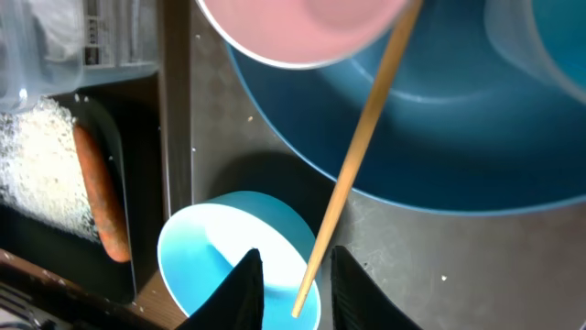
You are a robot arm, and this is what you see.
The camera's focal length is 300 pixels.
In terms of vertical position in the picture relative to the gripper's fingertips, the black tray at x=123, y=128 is further up.
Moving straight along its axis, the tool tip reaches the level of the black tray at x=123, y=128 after 118 mm.
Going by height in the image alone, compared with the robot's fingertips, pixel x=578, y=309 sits lower.
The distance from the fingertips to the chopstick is 90 mm.
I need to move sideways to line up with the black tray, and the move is 113 mm to the left.
